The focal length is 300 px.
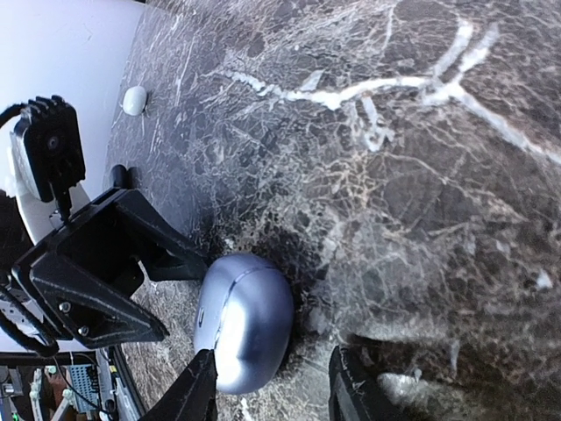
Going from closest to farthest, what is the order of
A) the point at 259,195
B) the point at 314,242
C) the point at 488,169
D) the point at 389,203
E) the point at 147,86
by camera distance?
the point at 488,169 → the point at 389,203 → the point at 314,242 → the point at 259,195 → the point at 147,86

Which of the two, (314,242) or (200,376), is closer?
(200,376)

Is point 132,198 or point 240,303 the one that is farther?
point 132,198

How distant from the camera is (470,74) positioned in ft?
0.220

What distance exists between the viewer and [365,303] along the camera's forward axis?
9.1 cm

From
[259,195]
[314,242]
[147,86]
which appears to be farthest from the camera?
[147,86]

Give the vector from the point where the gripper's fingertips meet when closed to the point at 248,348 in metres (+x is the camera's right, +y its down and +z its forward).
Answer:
(-0.009, -0.003, 0.007)

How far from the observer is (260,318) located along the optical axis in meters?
0.101

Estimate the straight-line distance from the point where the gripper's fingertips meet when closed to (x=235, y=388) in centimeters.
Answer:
2.7

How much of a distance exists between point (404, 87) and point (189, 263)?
136 millimetres

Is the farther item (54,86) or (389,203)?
(54,86)

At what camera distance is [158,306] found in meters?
0.248

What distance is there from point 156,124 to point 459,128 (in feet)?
0.958

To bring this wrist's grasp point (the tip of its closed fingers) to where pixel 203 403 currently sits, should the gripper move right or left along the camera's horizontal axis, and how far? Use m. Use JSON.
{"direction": "left", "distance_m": 0.021}

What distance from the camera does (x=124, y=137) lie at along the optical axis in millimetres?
452

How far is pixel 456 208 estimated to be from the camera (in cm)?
7.1

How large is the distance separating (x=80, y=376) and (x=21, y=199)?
930 millimetres

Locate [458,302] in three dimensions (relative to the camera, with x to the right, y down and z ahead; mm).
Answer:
(50, 24, 68)

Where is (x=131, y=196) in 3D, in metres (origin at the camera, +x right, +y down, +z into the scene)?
(-0.092, -0.009, 0.181)

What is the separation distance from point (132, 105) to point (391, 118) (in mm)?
351

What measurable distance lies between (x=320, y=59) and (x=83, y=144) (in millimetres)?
707

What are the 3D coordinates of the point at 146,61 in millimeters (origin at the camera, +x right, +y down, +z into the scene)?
(-192, -228, 393)

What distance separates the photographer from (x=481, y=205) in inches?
2.56

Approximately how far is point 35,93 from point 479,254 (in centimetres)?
82.2

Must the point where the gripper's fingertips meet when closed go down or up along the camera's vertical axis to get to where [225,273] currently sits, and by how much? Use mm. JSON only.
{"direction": "up", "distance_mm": 28}

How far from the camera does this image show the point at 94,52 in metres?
0.587

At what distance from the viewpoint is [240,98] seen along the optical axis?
6.36 inches
